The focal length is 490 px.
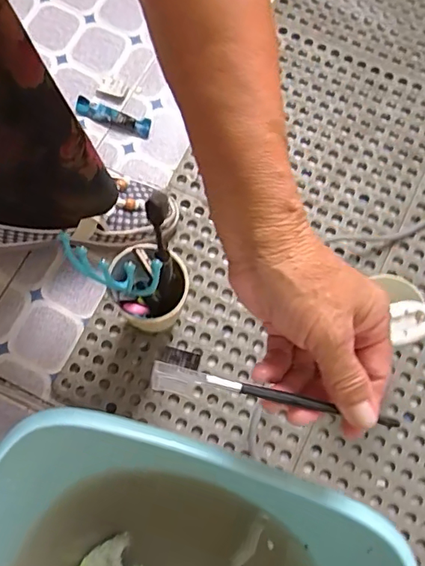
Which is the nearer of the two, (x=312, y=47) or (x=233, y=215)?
(x=233, y=215)

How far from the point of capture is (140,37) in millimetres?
708

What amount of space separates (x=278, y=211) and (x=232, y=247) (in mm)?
37

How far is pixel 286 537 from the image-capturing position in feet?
1.321

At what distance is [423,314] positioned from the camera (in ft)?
1.548

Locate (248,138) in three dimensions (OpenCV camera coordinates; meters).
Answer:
(0.018, -0.074, 0.263)

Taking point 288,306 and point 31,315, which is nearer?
point 288,306

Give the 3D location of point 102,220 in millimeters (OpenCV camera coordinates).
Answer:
(-126, -70, 564)

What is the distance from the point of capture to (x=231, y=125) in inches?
10.40

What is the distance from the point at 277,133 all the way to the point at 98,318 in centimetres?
38.2

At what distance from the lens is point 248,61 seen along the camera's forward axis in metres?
0.259

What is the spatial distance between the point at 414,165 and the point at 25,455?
1.882 feet

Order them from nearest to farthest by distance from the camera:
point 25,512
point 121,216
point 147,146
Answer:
point 25,512
point 121,216
point 147,146

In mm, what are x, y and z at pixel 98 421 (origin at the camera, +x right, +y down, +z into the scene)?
(-82, 100, 344)

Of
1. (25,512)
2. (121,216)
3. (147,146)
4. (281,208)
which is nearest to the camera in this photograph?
(281,208)

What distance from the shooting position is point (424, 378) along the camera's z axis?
0.575 m

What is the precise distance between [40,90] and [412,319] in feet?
1.223

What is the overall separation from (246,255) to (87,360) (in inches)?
13.82

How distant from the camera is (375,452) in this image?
54.8 centimetres

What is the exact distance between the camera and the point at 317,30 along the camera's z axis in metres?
0.720

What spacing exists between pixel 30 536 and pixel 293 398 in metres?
0.268

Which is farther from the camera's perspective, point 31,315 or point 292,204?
point 31,315

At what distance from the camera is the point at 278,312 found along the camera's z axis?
10.85 inches
